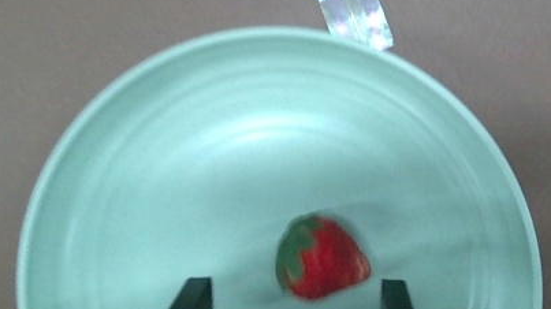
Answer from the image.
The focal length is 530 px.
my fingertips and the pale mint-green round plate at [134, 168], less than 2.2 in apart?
no
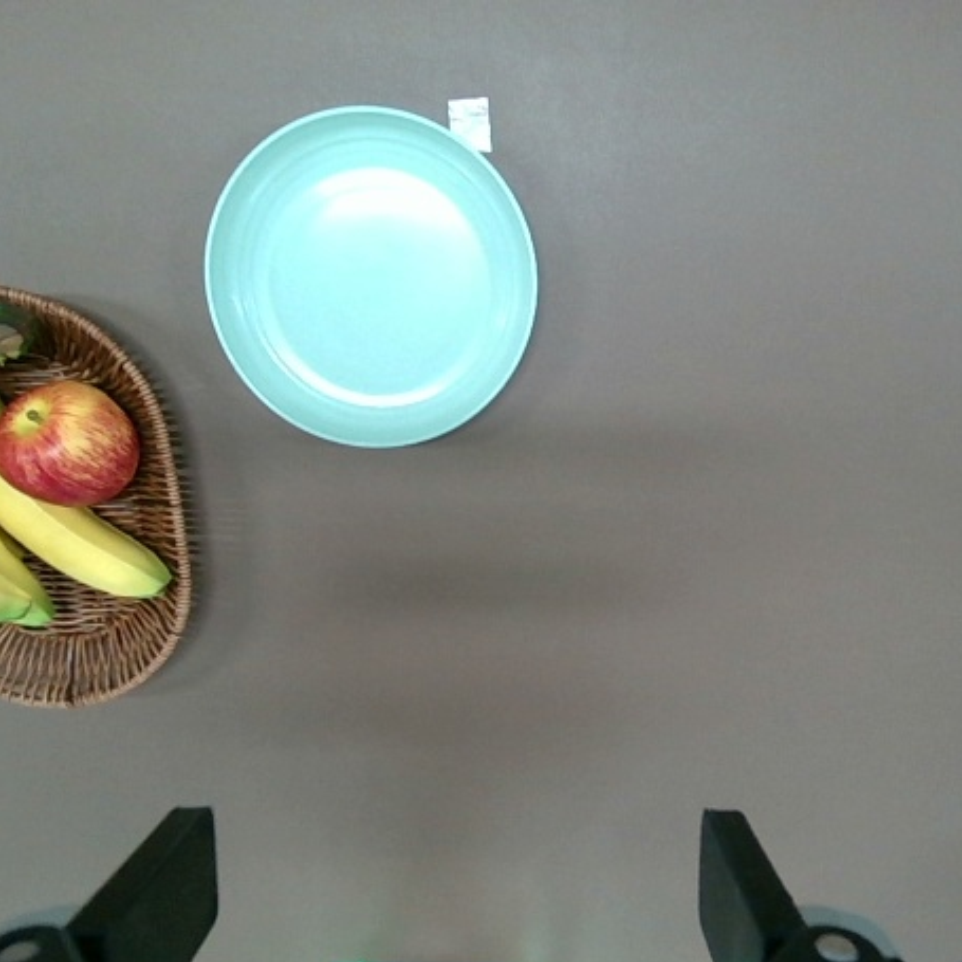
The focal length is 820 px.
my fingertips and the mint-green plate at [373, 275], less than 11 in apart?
no
